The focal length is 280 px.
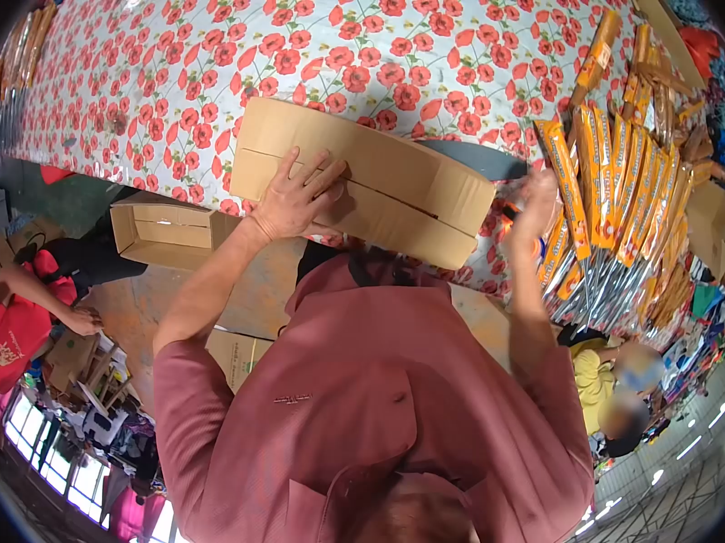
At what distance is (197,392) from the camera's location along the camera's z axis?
22.3cm

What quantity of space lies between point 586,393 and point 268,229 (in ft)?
4.11

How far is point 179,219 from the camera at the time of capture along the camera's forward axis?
0.77 meters

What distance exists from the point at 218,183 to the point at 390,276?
0.39 meters

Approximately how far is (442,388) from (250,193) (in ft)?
1.24

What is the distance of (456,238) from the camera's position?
44.7 centimetres

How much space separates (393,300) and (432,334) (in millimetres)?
66

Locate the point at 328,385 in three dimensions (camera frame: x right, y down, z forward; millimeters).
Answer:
(-32, 107, 245)

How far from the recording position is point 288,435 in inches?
7.85

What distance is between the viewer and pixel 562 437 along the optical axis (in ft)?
0.56

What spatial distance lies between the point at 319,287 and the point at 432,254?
8.02 inches

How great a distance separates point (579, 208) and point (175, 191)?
34.63 inches

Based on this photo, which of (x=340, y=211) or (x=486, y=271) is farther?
(x=486, y=271)

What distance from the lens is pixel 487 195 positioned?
0.42 m

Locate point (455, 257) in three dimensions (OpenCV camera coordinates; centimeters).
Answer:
(16.2, -2.3, 46.7)

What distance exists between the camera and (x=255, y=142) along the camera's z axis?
35.7 centimetres

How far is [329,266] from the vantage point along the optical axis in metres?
0.53

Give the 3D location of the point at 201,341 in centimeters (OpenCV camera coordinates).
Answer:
(-20.3, 8.9, 30.1)

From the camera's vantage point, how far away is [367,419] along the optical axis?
208 millimetres
